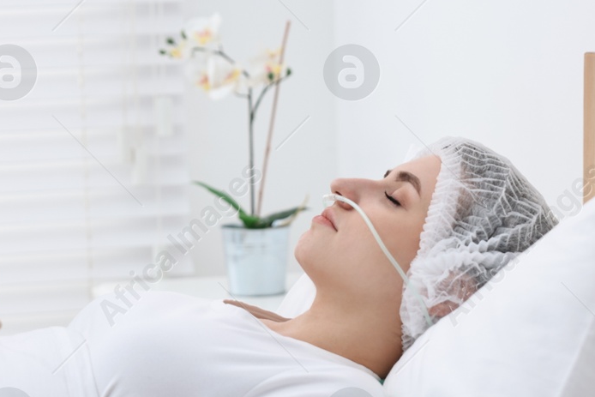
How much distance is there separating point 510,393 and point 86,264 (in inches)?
66.2

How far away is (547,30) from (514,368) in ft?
2.69

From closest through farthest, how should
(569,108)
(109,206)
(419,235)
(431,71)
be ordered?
(419,235)
(569,108)
(431,71)
(109,206)

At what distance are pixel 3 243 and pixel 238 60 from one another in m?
0.72

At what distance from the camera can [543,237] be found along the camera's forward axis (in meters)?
1.21

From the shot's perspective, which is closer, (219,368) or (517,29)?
(219,368)

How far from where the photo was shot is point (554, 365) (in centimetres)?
101

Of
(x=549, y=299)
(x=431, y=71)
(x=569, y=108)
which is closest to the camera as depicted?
(x=549, y=299)

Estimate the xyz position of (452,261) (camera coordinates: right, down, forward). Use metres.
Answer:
(0.18, 0.07, 1.25)

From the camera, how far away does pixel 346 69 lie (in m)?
2.57

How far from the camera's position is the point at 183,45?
86.8 inches

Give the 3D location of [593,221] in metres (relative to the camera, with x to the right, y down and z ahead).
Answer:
(0.29, 0.02, 1.08)

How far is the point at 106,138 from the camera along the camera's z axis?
2534 millimetres

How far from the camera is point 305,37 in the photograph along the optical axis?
103 inches

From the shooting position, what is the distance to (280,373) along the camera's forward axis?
1.15 metres

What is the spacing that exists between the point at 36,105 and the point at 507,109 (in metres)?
1.16

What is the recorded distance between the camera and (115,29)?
2.50 meters

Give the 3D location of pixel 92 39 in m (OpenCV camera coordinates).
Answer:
(-0.49, -0.38, 2.50)

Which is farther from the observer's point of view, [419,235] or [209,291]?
[209,291]

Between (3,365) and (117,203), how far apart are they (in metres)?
1.40

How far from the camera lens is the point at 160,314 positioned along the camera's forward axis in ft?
3.95

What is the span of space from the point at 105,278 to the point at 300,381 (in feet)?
4.91

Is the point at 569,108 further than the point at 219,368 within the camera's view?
Yes
